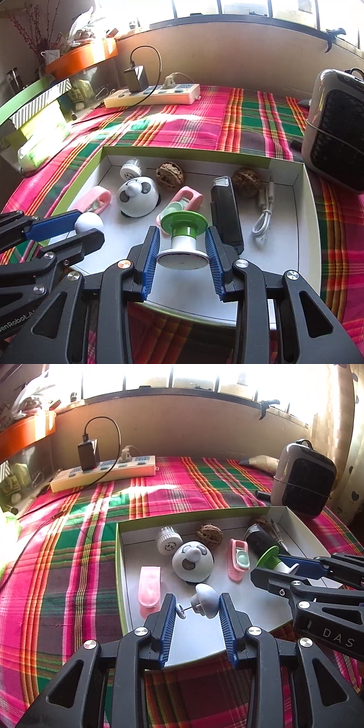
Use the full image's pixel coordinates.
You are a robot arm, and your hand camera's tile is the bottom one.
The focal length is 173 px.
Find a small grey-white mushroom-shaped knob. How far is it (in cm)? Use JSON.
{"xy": [206, 599], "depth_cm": 10.8}
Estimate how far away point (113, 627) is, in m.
0.13
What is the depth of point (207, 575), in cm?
17.2
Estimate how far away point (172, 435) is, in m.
0.43
